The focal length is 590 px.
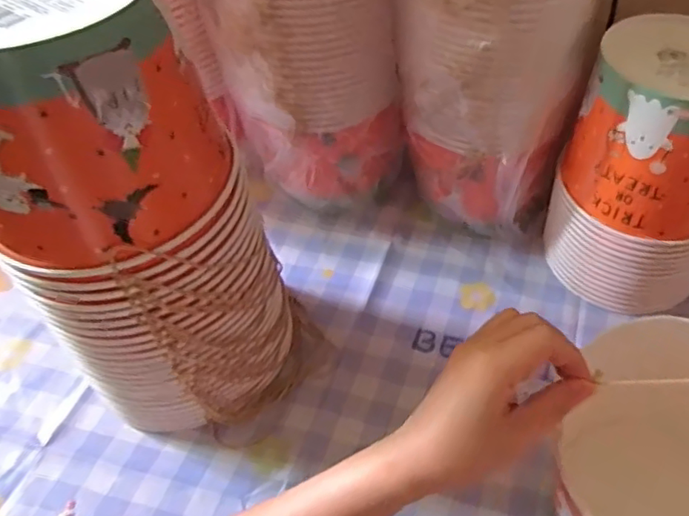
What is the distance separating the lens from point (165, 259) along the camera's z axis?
393mm

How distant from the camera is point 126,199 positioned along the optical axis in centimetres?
35.5

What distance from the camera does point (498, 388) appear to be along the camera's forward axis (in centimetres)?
30.9

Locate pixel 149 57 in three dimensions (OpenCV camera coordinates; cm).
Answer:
(-9.9, -10.8, 33.0)

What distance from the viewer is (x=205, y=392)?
500 millimetres

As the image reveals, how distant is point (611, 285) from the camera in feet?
1.754

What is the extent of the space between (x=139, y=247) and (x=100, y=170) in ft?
0.184

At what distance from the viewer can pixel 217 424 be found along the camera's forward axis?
0.531 meters

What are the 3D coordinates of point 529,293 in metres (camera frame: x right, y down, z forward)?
(0.190, 0.036, 0.576)

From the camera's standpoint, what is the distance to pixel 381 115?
1.856 feet

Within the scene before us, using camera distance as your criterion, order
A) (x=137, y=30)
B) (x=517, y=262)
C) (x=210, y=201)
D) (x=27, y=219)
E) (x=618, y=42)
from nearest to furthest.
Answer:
(x=137, y=30) < (x=27, y=219) < (x=210, y=201) < (x=618, y=42) < (x=517, y=262)

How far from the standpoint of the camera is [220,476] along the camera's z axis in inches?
19.82

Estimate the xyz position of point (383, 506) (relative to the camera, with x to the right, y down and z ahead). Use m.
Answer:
(0.025, 0.132, 0.330)

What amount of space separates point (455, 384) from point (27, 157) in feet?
0.808

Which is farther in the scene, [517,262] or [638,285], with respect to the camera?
[517,262]

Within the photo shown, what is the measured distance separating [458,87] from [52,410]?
1.433 ft

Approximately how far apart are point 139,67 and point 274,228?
0.358 meters

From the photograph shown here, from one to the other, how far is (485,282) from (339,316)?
150 mm

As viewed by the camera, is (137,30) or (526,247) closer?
(137,30)

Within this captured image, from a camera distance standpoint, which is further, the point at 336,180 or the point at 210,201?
the point at 336,180

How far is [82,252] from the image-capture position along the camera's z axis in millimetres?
372

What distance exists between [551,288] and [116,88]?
433 millimetres

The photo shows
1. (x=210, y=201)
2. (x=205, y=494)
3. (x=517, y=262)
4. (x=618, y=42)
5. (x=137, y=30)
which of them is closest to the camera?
(x=137, y=30)
